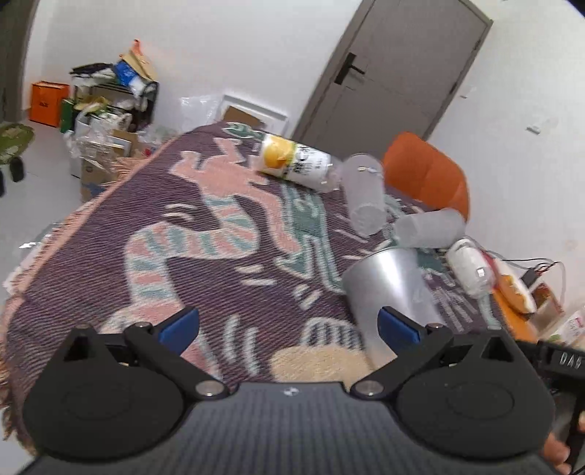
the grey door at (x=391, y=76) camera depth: 1.43 m
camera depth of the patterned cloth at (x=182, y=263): 0.23 m
